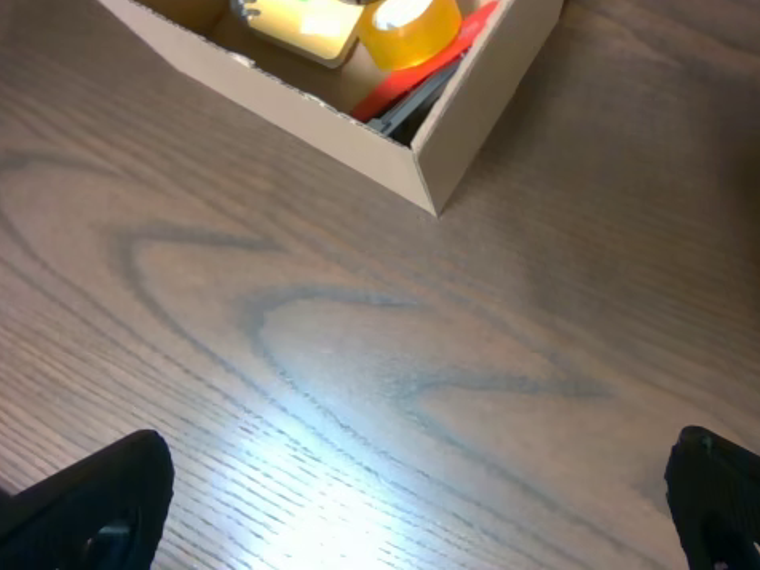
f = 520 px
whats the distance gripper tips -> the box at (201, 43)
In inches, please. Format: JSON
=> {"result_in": 7.6}
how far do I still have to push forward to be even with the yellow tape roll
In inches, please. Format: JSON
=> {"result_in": 8.5}
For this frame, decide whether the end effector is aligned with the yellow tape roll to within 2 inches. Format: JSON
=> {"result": false}
